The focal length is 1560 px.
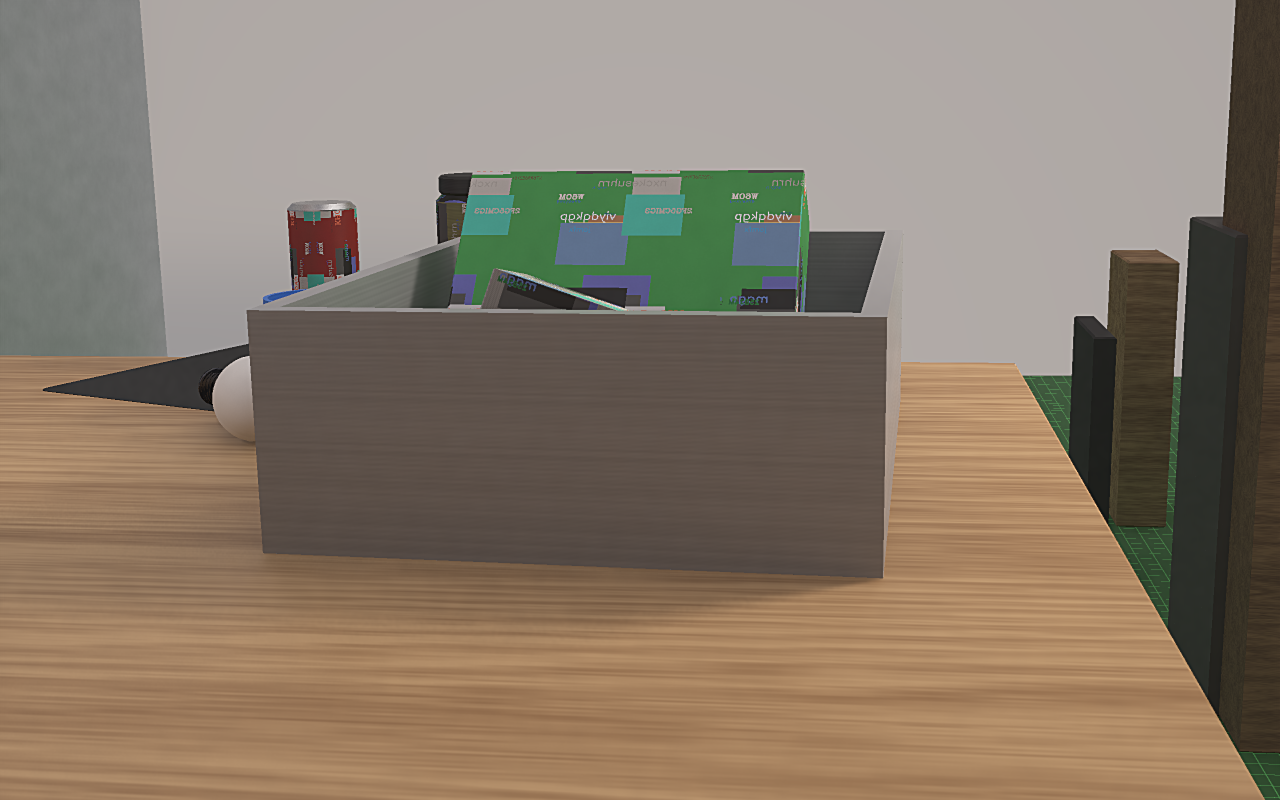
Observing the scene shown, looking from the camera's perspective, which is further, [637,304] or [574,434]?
[637,304]

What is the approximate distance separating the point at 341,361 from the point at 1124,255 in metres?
3.206

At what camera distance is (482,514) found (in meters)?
0.739

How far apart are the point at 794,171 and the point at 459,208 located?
37.1cm

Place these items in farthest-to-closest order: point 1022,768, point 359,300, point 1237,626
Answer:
point 1237,626 > point 359,300 > point 1022,768

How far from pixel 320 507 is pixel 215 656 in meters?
0.137

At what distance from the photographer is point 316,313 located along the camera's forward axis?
734mm

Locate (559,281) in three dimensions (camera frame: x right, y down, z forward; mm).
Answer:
(-48, -70, 922)

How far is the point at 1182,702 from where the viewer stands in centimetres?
56.6

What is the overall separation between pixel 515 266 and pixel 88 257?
4827 millimetres

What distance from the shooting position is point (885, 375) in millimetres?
692

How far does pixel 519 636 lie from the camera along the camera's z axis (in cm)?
64.5

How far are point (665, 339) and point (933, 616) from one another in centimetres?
17.0

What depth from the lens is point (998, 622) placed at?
2.139ft

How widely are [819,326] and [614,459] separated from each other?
4.46 inches

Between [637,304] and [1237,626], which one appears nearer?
[637,304]

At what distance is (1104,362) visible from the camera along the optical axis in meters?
3.138

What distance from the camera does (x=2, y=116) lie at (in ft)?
15.892

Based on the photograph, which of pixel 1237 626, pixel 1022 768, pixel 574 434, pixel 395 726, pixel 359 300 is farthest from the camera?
pixel 1237 626

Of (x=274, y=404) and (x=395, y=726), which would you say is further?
(x=274, y=404)

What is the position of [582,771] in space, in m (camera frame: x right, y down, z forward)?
(-0.019, 0.123, 0.518)

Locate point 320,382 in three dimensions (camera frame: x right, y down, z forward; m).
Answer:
(-0.152, -0.008, 0.741)

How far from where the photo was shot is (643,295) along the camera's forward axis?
0.909 m
